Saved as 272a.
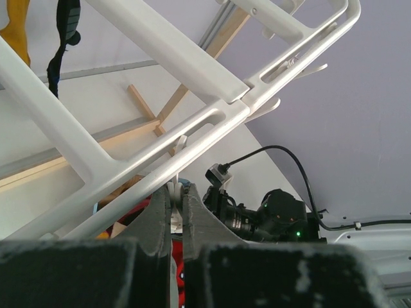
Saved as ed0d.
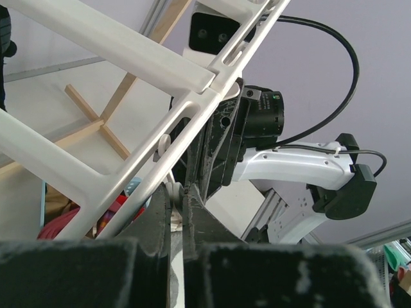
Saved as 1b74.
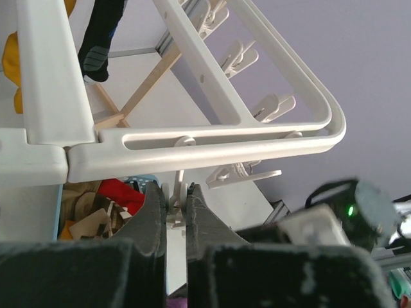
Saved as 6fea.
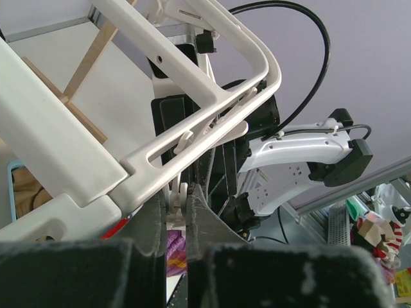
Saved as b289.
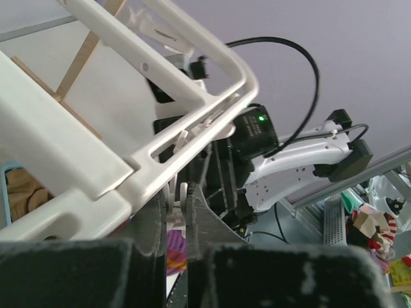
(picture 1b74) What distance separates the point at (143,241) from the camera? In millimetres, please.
73mm

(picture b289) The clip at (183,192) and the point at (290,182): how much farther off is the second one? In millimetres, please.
490mm

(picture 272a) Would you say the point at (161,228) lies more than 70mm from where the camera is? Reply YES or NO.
YES

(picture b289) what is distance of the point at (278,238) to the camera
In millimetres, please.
918mm

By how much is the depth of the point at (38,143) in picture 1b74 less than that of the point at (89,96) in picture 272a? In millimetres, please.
617mm

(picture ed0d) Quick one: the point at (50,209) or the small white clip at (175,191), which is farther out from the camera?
The point at (50,209)

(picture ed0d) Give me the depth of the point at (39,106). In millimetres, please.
661mm

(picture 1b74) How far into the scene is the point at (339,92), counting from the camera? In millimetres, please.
783mm

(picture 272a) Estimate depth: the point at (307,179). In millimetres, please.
888mm

